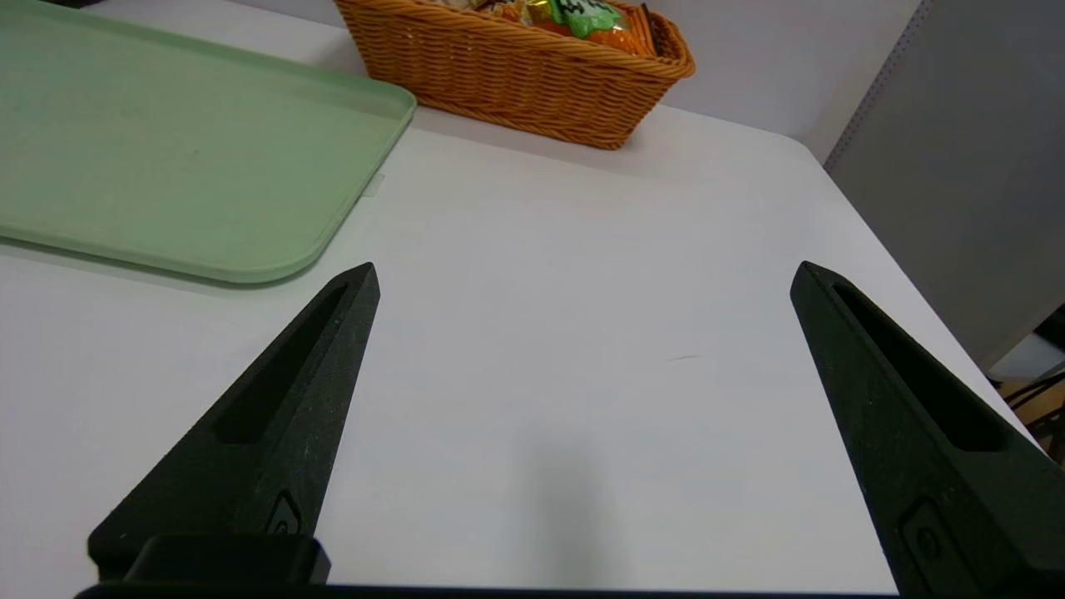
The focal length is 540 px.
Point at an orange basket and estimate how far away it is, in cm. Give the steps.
Location: (486, 67)
Endpoints: (366, 65), (674, 83)
Size in the image = sqrt((674 - 366)**2 + (83 - 65)**2) = 309 px
Physical size ~ 24.9 cm
Depth = focal length * physical size / size in the image = 540 * 24.9 / 309 = 43.5 cm
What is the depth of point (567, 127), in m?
0.458
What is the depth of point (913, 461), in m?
0.077
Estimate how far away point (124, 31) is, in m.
0.432
